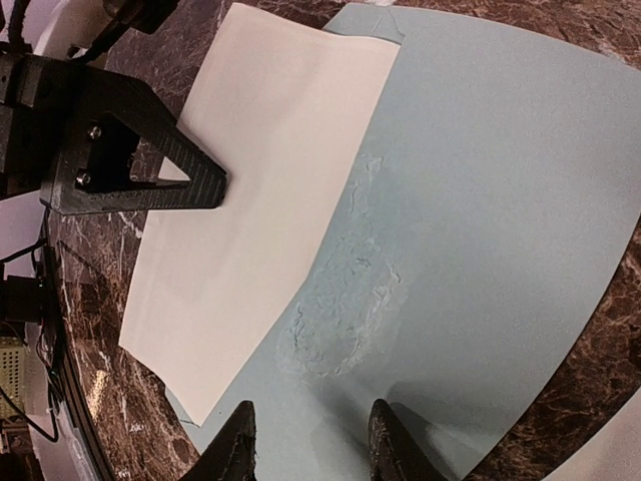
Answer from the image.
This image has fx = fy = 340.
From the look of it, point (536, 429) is 0.07 m from the camera.
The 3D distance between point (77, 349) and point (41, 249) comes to 0.26 m.
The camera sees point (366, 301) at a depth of 0.10 m.
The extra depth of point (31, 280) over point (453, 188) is 0.26 m.
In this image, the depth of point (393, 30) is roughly 0.11 m.
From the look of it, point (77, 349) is 0.28 m from the camera.
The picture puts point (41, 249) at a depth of 0.43 m.
